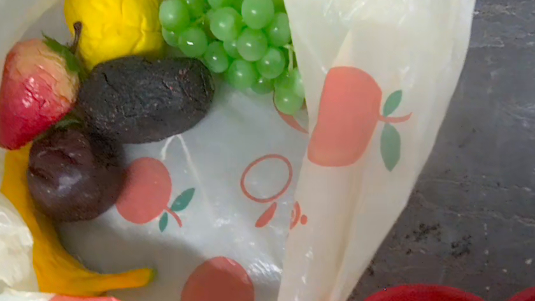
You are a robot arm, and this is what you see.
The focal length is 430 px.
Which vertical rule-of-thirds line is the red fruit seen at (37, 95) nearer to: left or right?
left
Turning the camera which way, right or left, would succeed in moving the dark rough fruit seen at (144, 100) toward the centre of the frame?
left
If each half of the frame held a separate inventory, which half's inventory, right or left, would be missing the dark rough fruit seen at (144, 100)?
right
